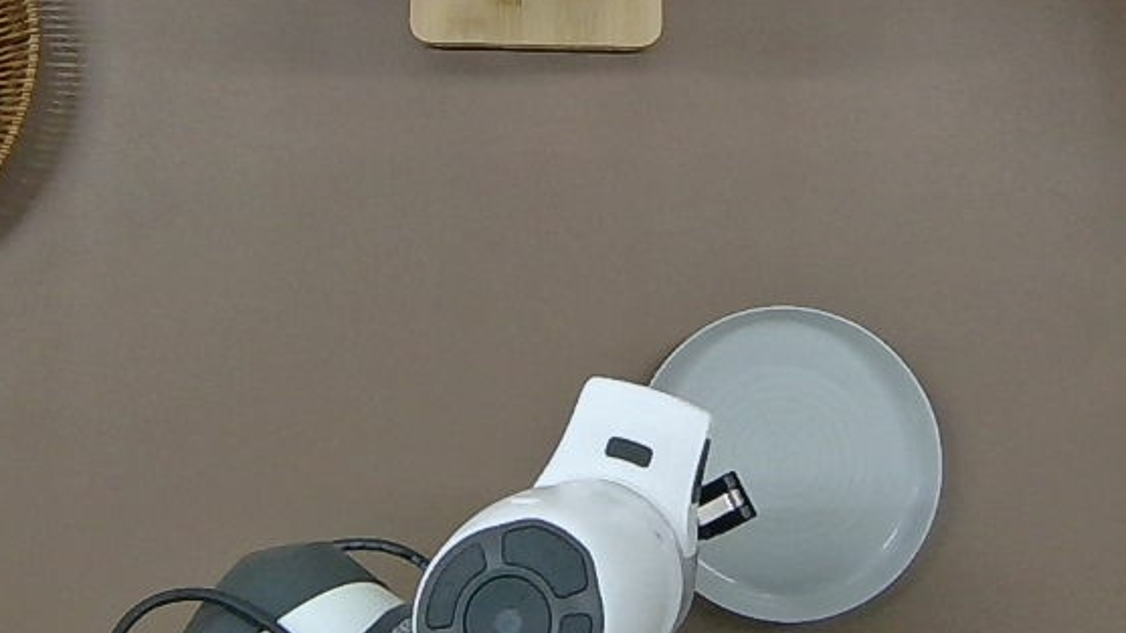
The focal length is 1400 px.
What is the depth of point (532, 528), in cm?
52.4
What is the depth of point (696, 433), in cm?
65.8
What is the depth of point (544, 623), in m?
0.507
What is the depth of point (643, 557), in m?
0.564
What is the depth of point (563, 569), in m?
0.514
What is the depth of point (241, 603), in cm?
56.9
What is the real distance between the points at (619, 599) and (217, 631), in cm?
16.6
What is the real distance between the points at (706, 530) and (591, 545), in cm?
23.0
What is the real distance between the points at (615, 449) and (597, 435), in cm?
1.1
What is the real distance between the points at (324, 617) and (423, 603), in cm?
7.5
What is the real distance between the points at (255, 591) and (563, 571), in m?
0.142
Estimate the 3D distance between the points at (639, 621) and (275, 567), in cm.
15.6
